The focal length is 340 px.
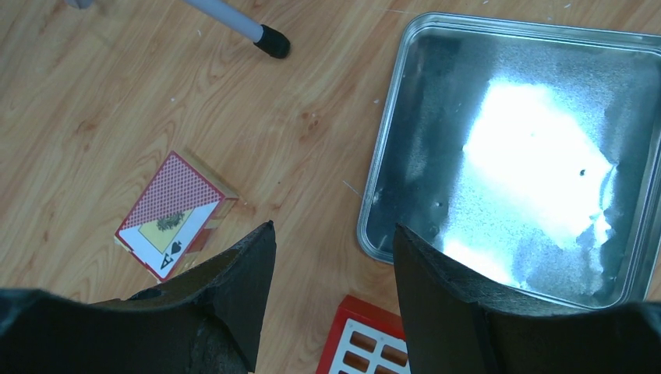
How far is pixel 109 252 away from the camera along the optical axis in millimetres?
308

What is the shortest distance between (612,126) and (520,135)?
5.7 centimetres

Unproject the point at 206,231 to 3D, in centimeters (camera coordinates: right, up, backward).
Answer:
(-10.6, -3.3, -27.4)

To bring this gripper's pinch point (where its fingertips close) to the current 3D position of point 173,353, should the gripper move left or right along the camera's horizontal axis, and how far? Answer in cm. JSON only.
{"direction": "left", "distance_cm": 2.6}

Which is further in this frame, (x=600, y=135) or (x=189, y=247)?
(x=189, y=247)

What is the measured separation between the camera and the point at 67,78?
1.082 ft

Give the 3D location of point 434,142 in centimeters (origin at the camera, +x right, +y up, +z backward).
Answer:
(7.2, 3.5, -24.8)

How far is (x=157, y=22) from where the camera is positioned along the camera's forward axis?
0.31m

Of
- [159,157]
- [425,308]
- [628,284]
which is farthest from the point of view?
[159,157]

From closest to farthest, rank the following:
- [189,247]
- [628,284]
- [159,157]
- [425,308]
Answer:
[425,308], [628,284], [189,247], [159,157]

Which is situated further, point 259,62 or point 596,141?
point 259,62

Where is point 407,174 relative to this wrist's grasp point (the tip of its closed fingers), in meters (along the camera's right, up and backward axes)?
(0.054, 0.029, -0.102)

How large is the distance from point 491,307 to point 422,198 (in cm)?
18.9

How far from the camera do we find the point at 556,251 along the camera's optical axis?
0.23 meters

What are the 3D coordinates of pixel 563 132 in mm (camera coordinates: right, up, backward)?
(156, 39, -230)

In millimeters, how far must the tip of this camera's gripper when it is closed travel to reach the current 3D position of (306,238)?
122

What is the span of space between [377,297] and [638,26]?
0.26m

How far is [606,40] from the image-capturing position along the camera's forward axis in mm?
225

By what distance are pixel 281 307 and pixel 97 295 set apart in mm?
183

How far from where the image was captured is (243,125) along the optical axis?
0.28 m

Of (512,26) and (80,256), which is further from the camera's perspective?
(80,256)

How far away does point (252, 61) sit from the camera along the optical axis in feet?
0.94

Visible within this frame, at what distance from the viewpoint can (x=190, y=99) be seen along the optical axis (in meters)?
0.30

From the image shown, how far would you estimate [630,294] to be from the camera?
216mm

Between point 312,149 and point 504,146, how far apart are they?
14.2 centimetres

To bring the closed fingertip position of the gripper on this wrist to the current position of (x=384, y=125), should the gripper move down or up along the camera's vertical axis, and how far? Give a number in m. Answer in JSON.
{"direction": "up", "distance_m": 0.067}

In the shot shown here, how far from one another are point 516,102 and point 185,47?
0.28 meters
